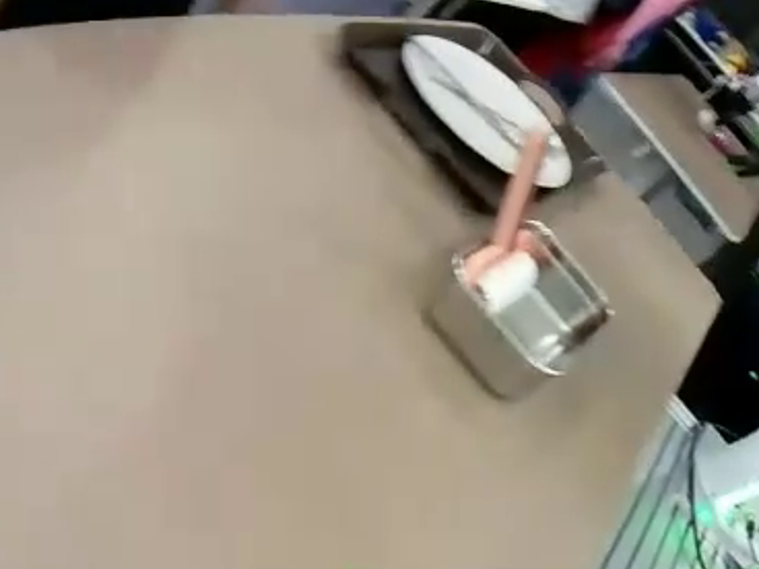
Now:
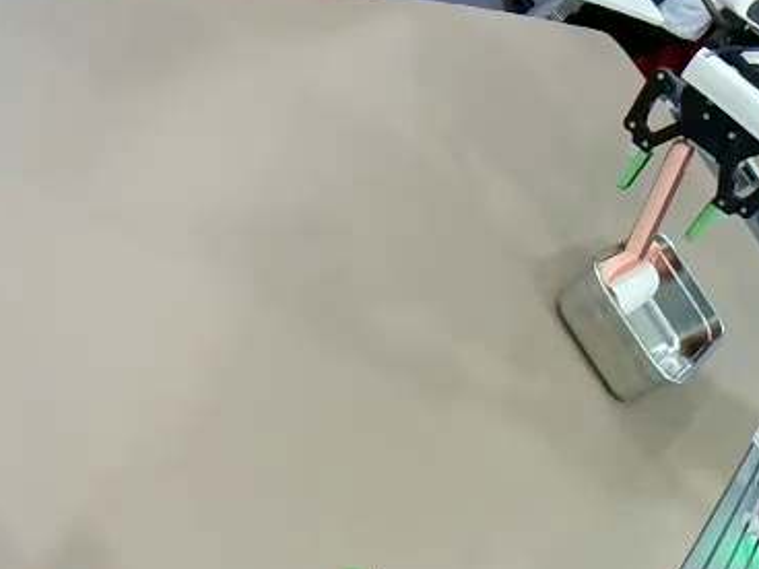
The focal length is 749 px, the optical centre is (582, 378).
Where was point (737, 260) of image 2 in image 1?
[632, 239]
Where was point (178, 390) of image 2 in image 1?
[24, 442]
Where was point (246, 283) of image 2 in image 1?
[89, 325]
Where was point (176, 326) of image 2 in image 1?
[19, 378]
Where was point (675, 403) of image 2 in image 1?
[564, 394]
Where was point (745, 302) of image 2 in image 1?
[642, 281]
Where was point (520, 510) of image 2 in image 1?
[398, 524]
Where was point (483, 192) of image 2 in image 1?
[343, 201]
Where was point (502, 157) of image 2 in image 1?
[363, 162]
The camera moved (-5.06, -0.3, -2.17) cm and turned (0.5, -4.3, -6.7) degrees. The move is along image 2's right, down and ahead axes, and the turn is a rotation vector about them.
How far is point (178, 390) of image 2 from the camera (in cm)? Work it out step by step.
Match in image 1: (24, 442)
Lens distortion: too large to triangulate
Estimated depth ≈ 33.2 cm
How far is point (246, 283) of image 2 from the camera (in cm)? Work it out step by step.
Match in image 1: (89, 325)
Lens distortion: too large to triangulate
Estimated depth ≈ 39.4 cm
